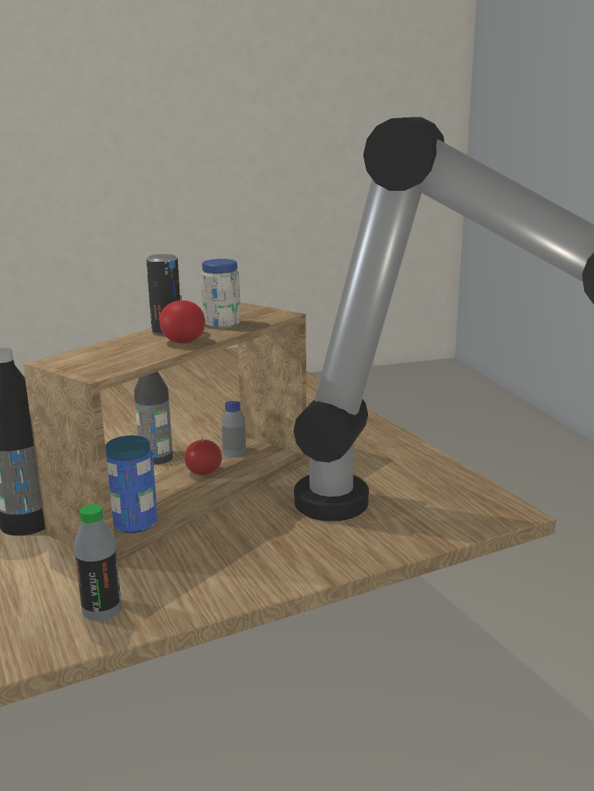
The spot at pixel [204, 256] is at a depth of 15ft.
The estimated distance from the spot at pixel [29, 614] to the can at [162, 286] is 2ft.
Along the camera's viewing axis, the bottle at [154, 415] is 5ft out.
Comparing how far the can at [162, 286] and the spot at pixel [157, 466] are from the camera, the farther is the spot at pixel [157, 466].
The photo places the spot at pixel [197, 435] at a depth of 6ft.
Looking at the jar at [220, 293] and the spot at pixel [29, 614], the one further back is the jar at [220, 293].
